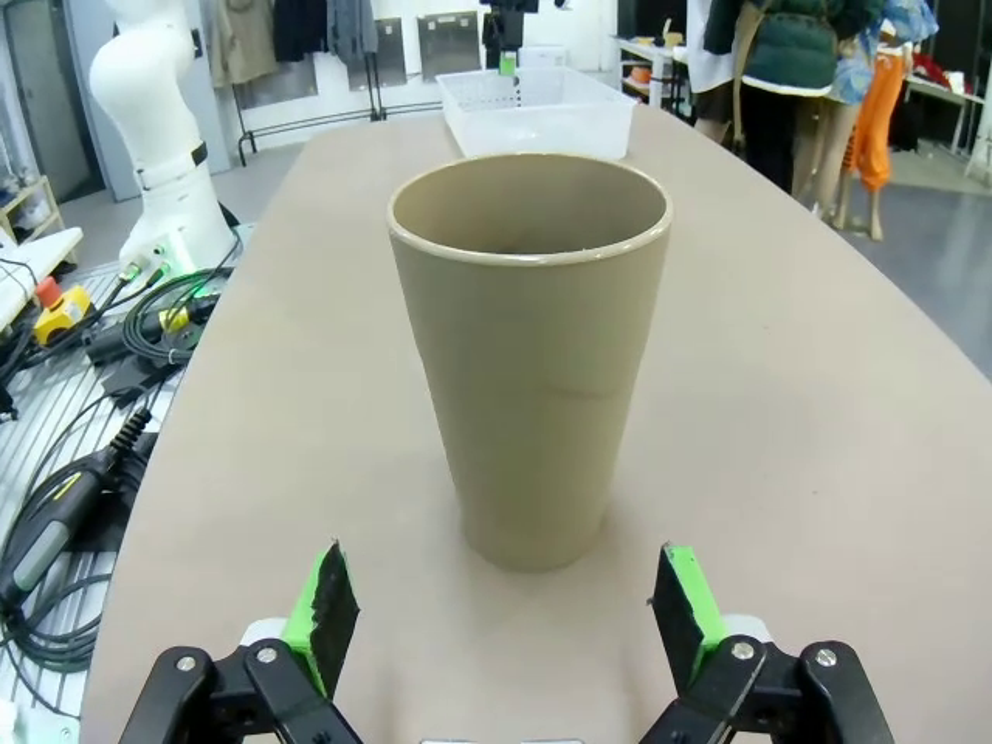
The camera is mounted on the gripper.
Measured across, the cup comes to seventy-one millimetres.
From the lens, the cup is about one hundred fifty-one millimetres away.
